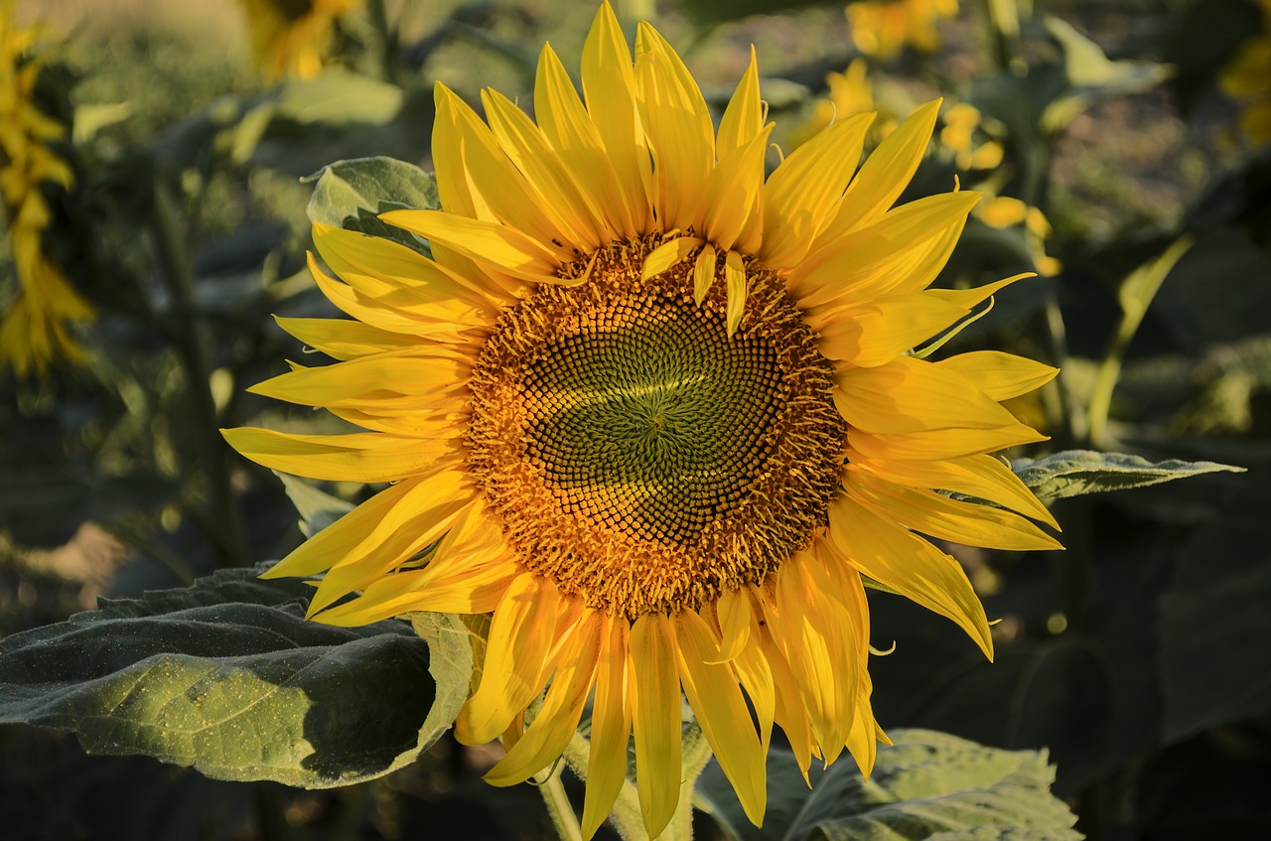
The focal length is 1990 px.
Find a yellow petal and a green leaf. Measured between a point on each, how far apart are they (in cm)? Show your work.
Yellow petal: pixel (346, 455), depth ≈ 58.6 cm
Green leaf: pixel (1102, 473), depth ≈ 55.7 cm
Difference across the image ≈ 21.6 cm
Depth difference = 58.6 - 55.7 = 2.9 cm
Straight-line distance = sqrt(difference across the image^2 + depth difference^2) = sqrt(21.6^2 + 2.9^2) = 21.8 cm
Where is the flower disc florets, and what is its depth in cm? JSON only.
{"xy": [654, 435], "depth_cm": 60.2}
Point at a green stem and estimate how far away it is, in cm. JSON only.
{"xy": [196, 377], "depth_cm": 100.6}
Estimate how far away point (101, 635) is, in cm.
56.6
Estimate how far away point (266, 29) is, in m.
1.400
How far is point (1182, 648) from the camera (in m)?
0.837
